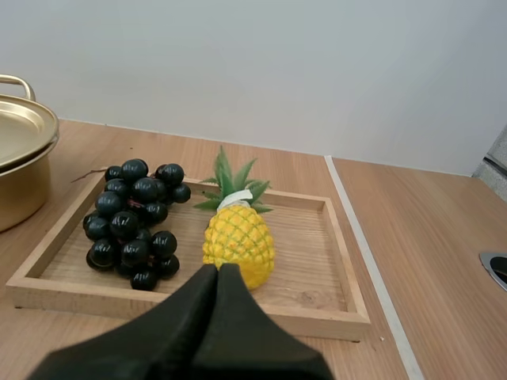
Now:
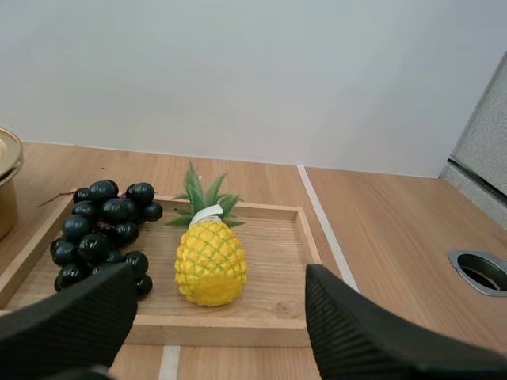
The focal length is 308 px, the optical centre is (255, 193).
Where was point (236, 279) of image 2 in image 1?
[264, 266]
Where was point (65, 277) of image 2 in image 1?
[97, 251]
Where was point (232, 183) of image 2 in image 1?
[258, 169]
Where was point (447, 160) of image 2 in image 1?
[483, 158]
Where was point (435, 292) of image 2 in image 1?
[465, 294]
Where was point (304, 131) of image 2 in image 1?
[334, 120]
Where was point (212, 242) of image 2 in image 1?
[242, 227]
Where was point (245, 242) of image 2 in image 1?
[271, 229]
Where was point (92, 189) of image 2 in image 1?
[124, 167]
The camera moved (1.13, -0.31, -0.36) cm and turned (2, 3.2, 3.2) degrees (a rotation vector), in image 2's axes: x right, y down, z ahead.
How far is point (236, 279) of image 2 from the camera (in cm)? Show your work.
Same point in image 1: (264, 266)
Lens distortion: small
With the camera's turn undone = (264, 266) rotated by (-2, -3.2, -3.2) degrees = (251, 277)
Shift in x = 251 − 236 = 15 px
Pixels from centre = 251 − 255 = -4 px
Depth = (focal length × move right − pixels from centre × move ahead) / shift = (308 × 1.13 − (-4) × (-0.36)) / 15 = (348.04 − 1.44) / 15 = 346.6 / 15 = 23.1 cm
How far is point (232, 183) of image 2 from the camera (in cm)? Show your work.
Same point in image 1: (258, 169)
Lens distortion: small
With the camera's turn undone = (258, 169) rotated by (-2, -3.2, -3.2) degrees = (240, 180)
Shift in x = 240 − 232 = 8 px, too small to triangulate
Estimated depth ≈ 43.8 cm
